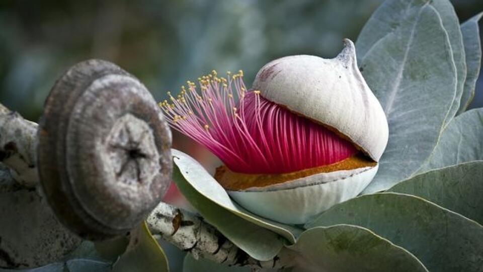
the white flower cap at pixel (328, 96) longest visible dimension = 4.8 cm
the pink filament cluster at pixel (251, 128) maximum length = 6.8 cm
true distance the pink filament cluster at pixel (251, 128) to the green leaf at pixel (223, 196) = 3.3 cm
